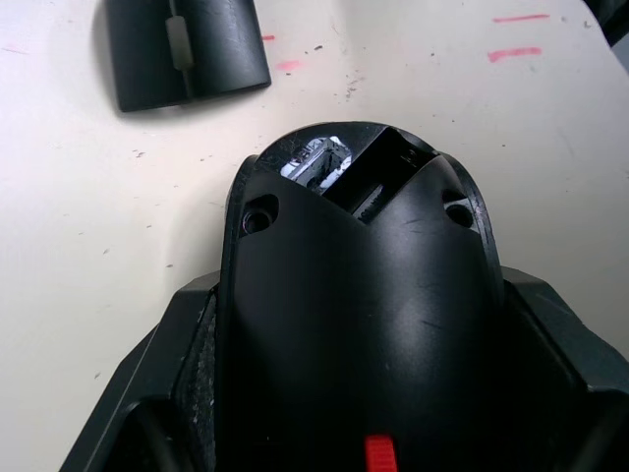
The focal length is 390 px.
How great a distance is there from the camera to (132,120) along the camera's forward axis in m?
0.129

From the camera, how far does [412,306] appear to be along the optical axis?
77mm

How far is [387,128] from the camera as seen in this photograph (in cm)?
9.8

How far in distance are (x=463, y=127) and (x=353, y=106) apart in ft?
0.126

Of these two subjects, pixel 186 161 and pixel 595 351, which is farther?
pixel 186 161

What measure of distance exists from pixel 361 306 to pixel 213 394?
32 millimetres

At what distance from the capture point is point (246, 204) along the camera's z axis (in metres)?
0.085

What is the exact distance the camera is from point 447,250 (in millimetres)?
81

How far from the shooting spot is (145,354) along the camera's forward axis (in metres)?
0.063

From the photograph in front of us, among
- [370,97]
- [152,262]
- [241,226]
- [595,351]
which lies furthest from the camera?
[370,97]

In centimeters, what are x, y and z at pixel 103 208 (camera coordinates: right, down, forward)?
(-6.4, -0.8, 11.6)

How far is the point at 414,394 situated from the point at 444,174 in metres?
0.049

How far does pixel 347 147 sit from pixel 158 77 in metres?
0.076

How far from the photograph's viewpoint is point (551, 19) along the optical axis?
15.7cm

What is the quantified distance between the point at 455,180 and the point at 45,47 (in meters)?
0.154

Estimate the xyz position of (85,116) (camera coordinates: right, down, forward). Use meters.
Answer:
(-0.078, -0.040, 0.130)

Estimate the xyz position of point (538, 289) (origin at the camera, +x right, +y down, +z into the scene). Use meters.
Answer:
(0.045, 0.011, 0.077)

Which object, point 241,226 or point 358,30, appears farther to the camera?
point 358,30

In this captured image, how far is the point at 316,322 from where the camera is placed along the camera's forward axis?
0.244 feet

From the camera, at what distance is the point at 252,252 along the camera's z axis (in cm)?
7.9

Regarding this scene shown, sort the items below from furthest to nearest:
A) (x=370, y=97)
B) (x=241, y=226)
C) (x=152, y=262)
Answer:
1. (x=370, y=97)
2. (x=152, y=262)
3. (x=241, y=226)

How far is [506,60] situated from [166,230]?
0.138m
